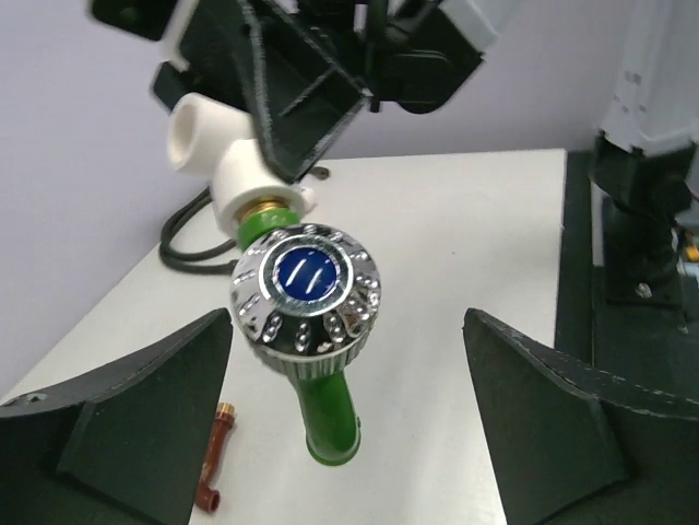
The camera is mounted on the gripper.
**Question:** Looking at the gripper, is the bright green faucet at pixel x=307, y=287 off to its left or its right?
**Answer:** Left.

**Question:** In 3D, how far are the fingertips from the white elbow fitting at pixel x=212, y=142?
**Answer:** 9.0 cm.

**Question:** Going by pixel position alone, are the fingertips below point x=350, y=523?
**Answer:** No.

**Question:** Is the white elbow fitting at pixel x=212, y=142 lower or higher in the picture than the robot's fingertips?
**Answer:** Higher.

